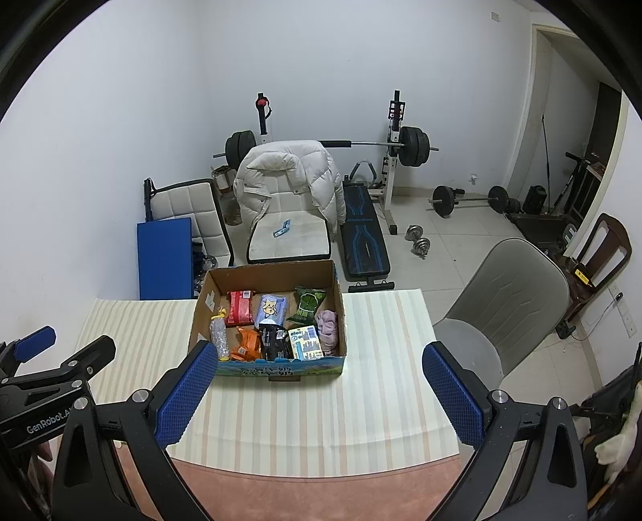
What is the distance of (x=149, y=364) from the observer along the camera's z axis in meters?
0.489

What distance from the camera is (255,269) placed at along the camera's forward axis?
0.566 m

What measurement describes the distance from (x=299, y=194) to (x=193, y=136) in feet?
2.750

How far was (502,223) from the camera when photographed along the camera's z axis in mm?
1857

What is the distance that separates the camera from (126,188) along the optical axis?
76.1 cm

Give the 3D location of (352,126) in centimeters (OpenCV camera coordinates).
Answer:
(23.6, -106.8, 162.9)

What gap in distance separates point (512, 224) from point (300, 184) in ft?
6.771

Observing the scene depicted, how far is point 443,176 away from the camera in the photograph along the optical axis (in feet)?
6.313

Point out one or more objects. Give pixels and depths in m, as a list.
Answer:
- open cardboard box (207, 291): 0.541 m
- grey chair (510, 305): 0.648 m
- weight bench (363, 237): 1.528 m

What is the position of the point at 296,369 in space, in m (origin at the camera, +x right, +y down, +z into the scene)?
(-0.045, 0.187, 0.440)

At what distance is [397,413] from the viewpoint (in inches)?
16.52

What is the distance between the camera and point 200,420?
409 mm

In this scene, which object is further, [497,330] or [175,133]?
[175,133]

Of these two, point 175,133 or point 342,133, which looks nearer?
point 175,133

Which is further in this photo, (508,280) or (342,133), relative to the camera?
(342,133)

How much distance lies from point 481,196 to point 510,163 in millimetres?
489

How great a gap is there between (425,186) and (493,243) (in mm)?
787

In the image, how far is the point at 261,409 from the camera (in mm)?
434
